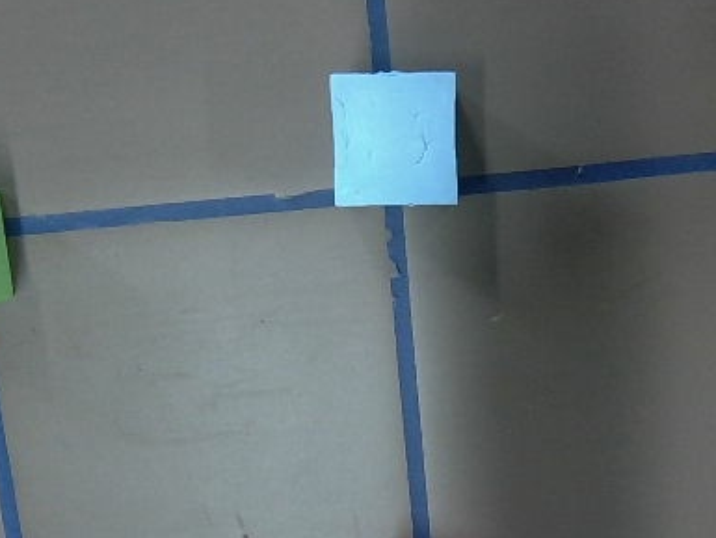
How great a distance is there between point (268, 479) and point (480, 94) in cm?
24.3

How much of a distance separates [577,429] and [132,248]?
265 millimetres

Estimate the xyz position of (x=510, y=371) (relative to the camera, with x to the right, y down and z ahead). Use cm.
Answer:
(8.4, 5.7, 47.2)

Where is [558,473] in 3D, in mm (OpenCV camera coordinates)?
(113, 115, 475)

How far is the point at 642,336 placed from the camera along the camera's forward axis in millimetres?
464

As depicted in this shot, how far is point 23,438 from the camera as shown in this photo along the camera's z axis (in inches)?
19.61

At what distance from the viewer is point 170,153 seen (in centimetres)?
47.5

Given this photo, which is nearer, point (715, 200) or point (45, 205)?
point (715, 200)

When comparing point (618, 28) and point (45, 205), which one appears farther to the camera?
point (45, 205)

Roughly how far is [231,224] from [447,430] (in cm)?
16.5

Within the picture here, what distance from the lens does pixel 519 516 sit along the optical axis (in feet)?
1.573

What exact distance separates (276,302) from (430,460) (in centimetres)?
12.4

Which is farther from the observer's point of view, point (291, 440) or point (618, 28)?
point (291, 440)

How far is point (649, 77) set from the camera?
450 millimetres

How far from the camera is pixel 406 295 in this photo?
47.2 centimetres

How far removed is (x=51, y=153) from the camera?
0.480 metres

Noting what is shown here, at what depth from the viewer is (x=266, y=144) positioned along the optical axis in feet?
1.542

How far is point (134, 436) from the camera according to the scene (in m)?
0.493

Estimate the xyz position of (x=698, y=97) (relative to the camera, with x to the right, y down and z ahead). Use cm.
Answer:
(17.7, -8.9, 44.9)

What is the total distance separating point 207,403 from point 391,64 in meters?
0.211

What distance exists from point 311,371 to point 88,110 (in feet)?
0.603
